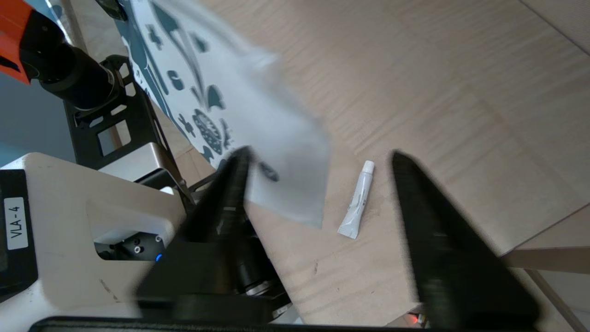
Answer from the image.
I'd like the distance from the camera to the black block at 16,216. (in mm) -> 218 mm
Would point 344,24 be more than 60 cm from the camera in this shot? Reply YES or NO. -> NO
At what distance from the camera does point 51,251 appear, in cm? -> 22.4 cm
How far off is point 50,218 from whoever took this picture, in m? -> 0.238 m
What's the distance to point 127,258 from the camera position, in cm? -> 46.7 cm
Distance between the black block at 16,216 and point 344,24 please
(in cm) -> 36.4 cm
